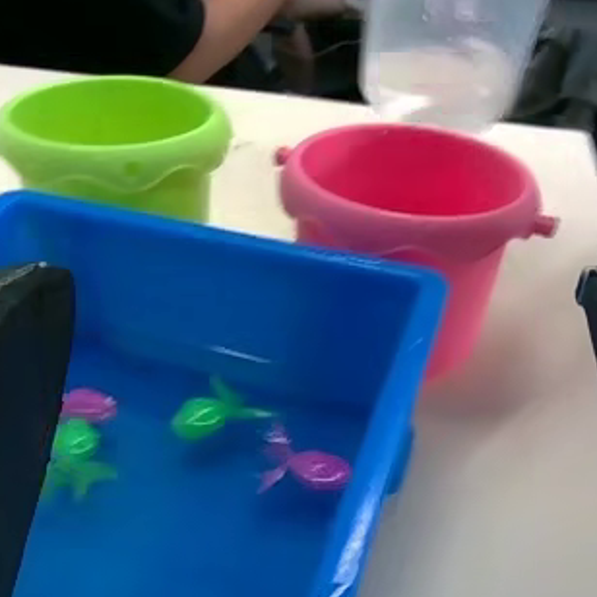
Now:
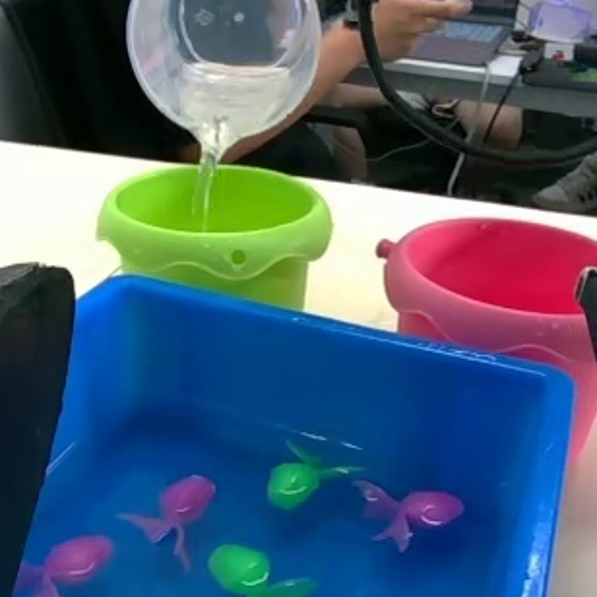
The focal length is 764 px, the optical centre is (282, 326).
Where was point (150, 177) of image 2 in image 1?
[43, 90]
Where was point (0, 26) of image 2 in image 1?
out of view
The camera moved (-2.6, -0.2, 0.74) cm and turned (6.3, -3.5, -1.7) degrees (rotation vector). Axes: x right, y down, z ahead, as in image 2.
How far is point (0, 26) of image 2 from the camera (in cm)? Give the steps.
Match in image 1: out of view, so can't triangulate
Depth by eye ≈ 96.1 cm
